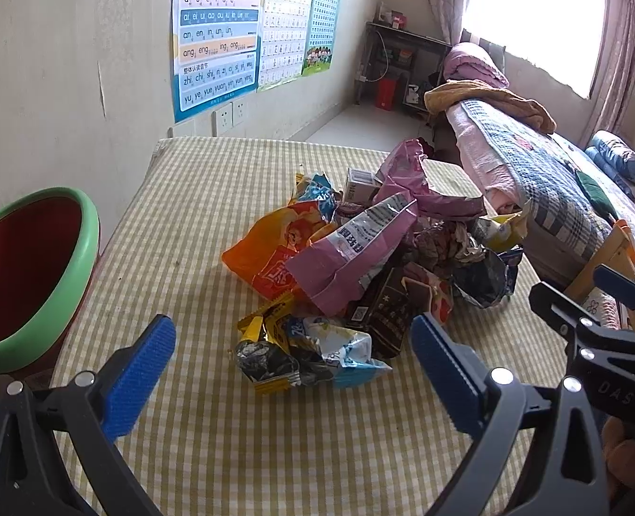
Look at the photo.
Is point (187, 179) or is point (280, 347) the farther one from the camera?
point (187, 179)

Quick one: how much further out is point (311, 53) than point (452, 177)?
0.638 metres

distance from point (358, 341) to point (187, 179)?
0.304 metres

Are the camera and point (402, 229) separated by more than 0.3 metres? Return a boolean.
false

I'd like the distance from the camera to point (358, 341).
0.176 metres

If you stretched a string from point (452, 177) straight to point (386, 205), how long would it be?
0.326 metres

How far back from the lens is point (386, 205)?
0.230 metres

